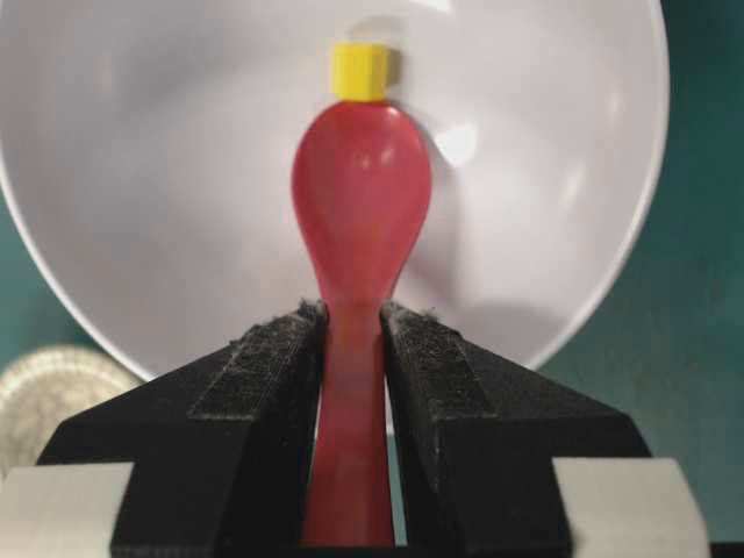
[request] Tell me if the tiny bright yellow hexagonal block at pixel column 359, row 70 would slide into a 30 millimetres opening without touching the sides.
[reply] Yes
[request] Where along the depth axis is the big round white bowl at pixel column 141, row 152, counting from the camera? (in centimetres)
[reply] 20.8 centimetres
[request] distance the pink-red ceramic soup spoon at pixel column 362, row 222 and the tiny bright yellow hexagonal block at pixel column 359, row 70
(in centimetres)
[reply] 5.2 centimetres
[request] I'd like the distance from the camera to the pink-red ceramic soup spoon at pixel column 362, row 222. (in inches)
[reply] 7.3 inches
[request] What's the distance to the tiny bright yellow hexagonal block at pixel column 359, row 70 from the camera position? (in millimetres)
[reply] 211 millimetres
